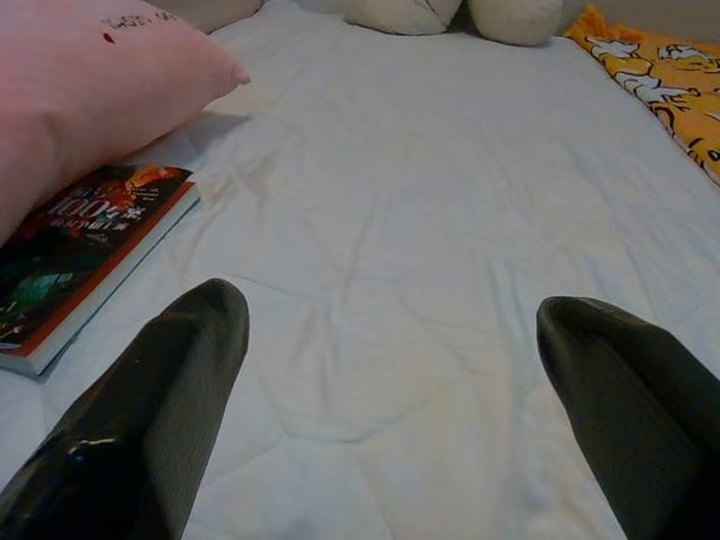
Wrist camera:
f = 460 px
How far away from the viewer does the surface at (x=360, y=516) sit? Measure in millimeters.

Somewhere near 227 millimeters.

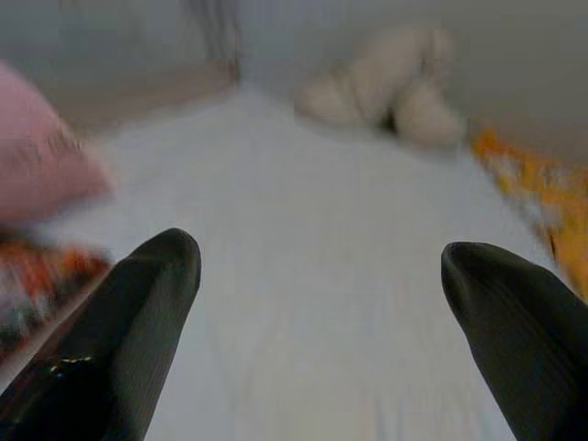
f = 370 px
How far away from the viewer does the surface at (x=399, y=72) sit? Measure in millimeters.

Somewhere near 978 millimeters.

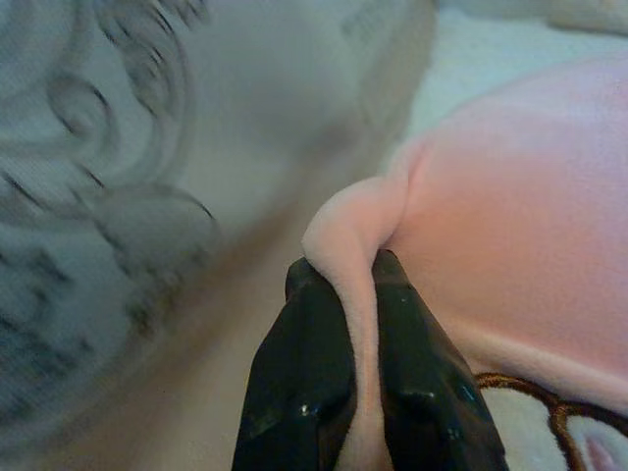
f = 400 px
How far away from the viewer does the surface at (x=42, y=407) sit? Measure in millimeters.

Somewhere near 105 millimeters.

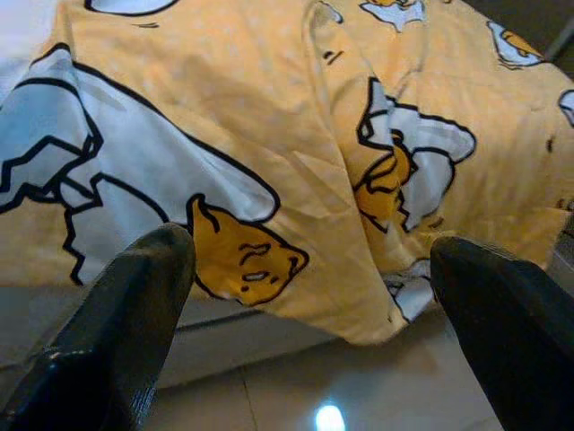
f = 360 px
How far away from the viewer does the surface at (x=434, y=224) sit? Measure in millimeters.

Somewhere near 500 millimeters.

